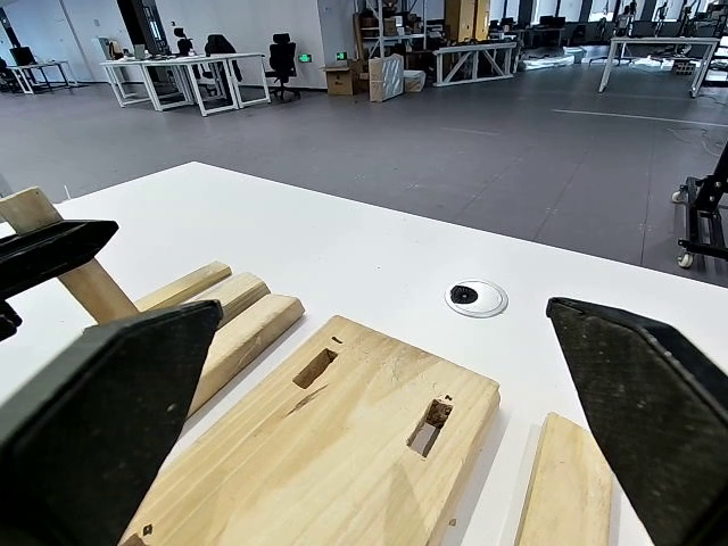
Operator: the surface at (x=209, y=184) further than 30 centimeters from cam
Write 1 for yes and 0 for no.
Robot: 1
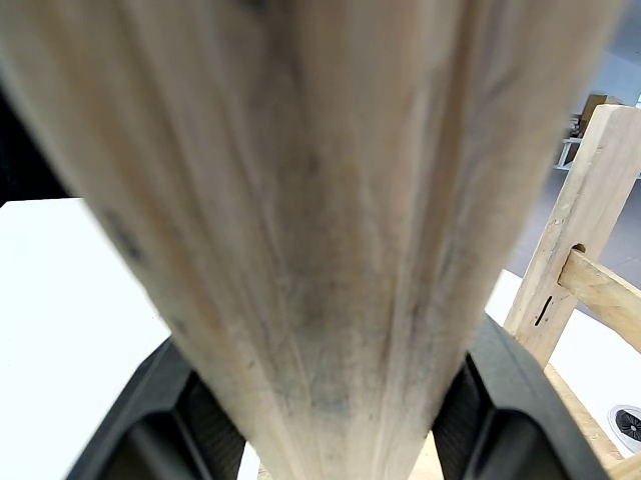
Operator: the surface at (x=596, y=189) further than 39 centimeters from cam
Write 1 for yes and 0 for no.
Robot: 0
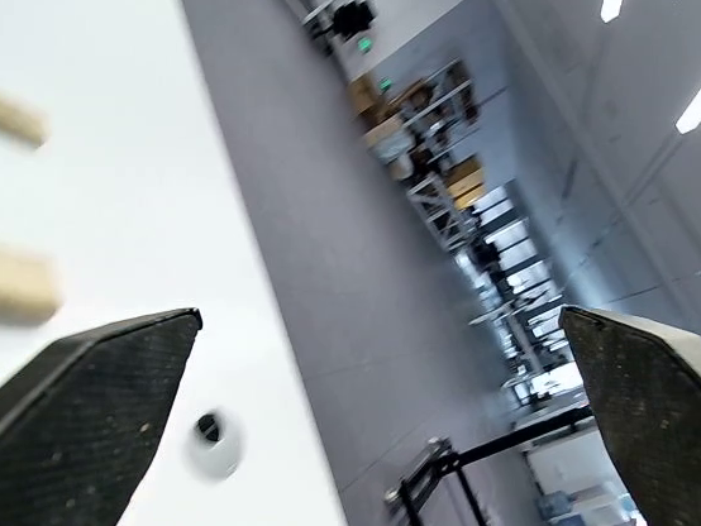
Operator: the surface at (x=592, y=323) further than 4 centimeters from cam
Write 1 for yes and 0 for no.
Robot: 1
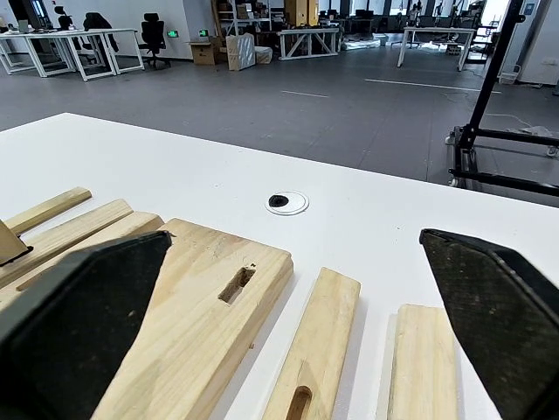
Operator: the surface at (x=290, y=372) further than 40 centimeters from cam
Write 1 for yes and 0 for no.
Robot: 0
